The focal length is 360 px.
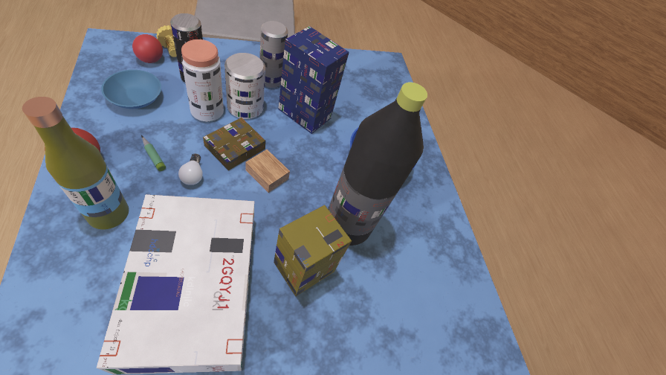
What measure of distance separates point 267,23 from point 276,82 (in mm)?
121

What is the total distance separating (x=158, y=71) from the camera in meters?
0.757

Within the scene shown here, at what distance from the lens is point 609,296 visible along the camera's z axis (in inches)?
67.99

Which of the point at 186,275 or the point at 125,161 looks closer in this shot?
the point at 186,275

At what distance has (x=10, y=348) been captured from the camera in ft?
1.467

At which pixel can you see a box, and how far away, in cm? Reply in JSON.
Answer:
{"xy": [234, 143], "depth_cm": 65.9}

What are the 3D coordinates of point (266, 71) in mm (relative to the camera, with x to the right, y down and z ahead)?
(-141, -245, 756)

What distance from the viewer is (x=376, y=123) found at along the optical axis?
42.6 centimetres

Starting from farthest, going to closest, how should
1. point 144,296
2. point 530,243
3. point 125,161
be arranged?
point 530,243 > point 125,161 > point 144,296

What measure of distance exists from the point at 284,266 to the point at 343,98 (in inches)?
17.60

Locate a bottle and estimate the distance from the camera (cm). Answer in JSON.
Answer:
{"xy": [379, 163], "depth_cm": 43.3}

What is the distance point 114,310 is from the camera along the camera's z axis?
1.434 ft

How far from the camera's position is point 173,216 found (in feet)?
1.703

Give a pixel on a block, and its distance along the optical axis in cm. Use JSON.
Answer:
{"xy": [267, 170], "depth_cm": 64.2}

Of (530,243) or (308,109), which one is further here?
(530,243)

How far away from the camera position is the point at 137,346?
1.382 ft

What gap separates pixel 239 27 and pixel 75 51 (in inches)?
40.55

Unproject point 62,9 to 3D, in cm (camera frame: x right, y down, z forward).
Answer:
(-156.9, -103.3, 206.7)

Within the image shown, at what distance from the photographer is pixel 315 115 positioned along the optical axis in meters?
0.701

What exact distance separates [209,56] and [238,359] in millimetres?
467
